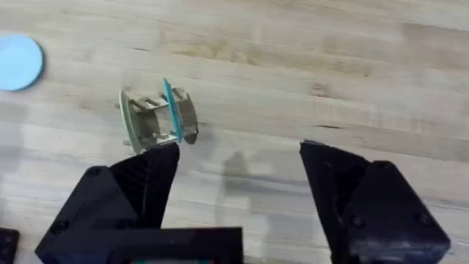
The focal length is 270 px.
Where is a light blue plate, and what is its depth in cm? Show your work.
Location: (22, 61)
Edges: (21, 35), (21, 88)
Apparent size = 88 − 35 = 53 px
True size ≈ 10.8 cm
Distance from the camera = focal length × true size / apparent size = 270 × 10.8 / 53 = 55.0 cm
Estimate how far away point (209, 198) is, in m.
0.511
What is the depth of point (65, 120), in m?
0.524
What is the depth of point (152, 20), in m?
0.550
